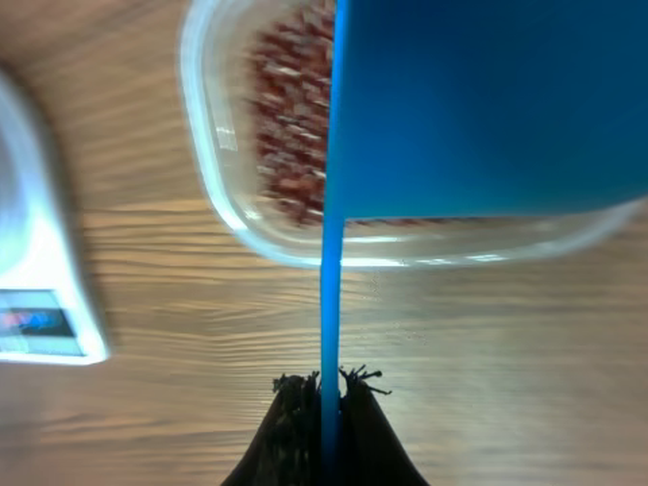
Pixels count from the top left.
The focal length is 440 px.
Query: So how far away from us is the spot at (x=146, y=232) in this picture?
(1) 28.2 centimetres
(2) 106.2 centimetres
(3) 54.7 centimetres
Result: (1) 28.2 centimetres
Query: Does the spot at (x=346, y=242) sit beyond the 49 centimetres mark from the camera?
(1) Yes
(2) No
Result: (2) No
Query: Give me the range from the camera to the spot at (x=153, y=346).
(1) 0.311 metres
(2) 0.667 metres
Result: (1) 0.311 metres
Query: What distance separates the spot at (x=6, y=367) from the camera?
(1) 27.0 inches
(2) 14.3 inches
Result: (2) 14.3 inches
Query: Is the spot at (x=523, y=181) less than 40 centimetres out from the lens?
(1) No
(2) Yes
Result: (2) Yes
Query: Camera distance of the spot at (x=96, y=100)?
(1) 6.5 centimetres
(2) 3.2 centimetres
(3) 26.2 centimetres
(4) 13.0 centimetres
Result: (3) 26.2 centimetres
